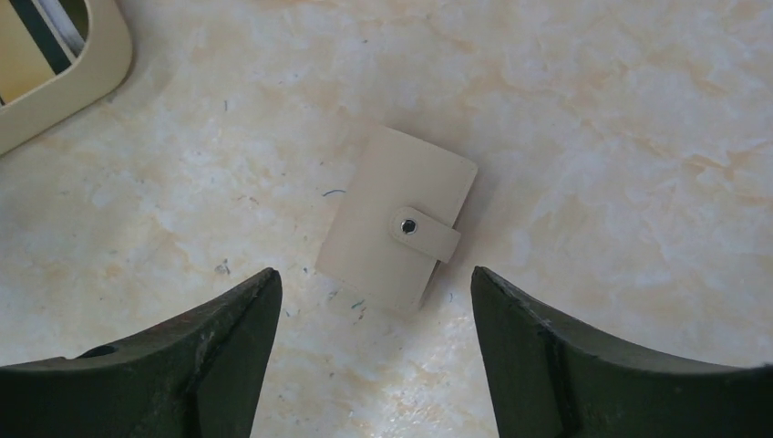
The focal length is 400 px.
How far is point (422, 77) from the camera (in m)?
0.273
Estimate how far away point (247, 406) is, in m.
0.112
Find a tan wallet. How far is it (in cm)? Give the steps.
Pixel: (393, 234)
Edges: (366, 297), (433, 145)
Apparent span = √((433 − 366)² + (297 − 145)²) = 166 px
Real span ≈ 10.4 cm
Distance from the camera = focal length × real span ÷ apparent span = 400 × 10.4 ÷ 166 = 25.1 cm
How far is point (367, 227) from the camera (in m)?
0.252
